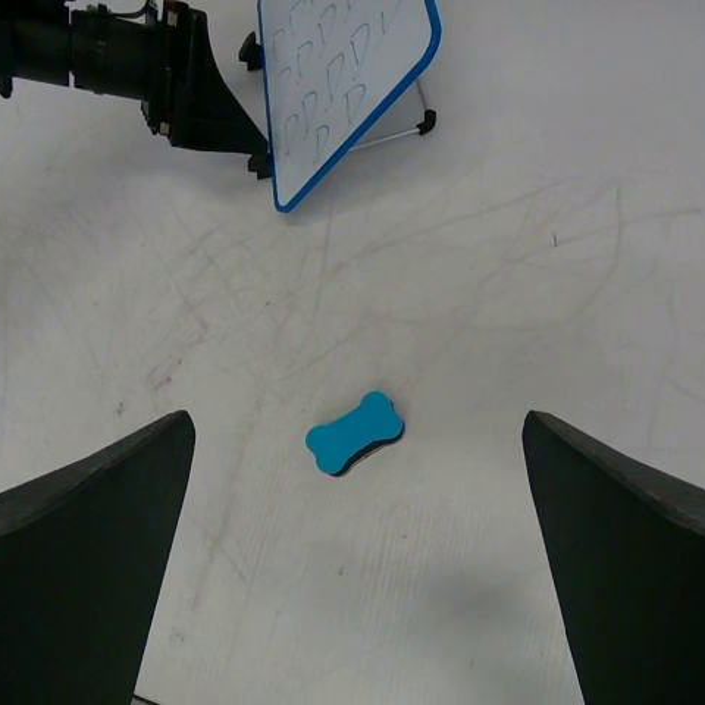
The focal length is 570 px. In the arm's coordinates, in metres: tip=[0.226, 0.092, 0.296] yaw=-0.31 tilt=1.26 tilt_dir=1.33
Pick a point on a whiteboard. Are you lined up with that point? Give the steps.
Whiteboard: pixel (341, 58)
Spot straight below the gripper: (448, 527)
Offset right in the image ~ -0.056 m
Offset up in the image ~ 0.356 m
Image right, in the arm's axes = (cos(yaw), sin(yaw)) = (cos(-0.31), sin(-0.31)) = (0.952, -0.305)
Image up, in the arm's axes = (-sin(yaw), cos(yaw)) = (0.305, 0.952)
Move = offset right * image right + offset up * image up = -0.056 * (0.952, -0.305) + 0.356 * (0.305, 0.952) = (0.055, 0.356) m
Goal = tip + move = (0.226, 0.092) + (0.055, 0.356) = (0.281, 0.448) m
Distance to move = sqrt(0.055**2 + 0.356**2) = 0.360 m
Lined up (within 0.02 m)? 0.360 >= 0.02, so no
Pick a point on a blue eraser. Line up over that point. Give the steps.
Blue eraser: pixel (338, 444)
Spot straight below the gripper: (448, 527)
Offset right in the image ~ -0.078 m
Offset up in the image ~ 0.060 m
Image right, in the arm's axes = (cos(yaw), sin(yaw)) = (cos(-0.31), sin(-0.31)) = (0.952, -0.305)
Image up, in the arm's axes = (-sin(yaw), cos(yaw)) = (0.305, 0.952)
Move = offset right * image right + offset up * image up = -0.078 * (0.952, -0.305) + 0.060 * (0.305, 0.952) = (-0.056, 0.081) m
Goal = tip + move = (0.226, 0.092) + (-0.056, 0.081) = (0.170, 0.173) m
Distance to move = sqrt((-0.056)**2 + 0.081**2) = 0.098 m
Lined up before moving (within 0.02 m)? 0.098 >= 0.02, so no
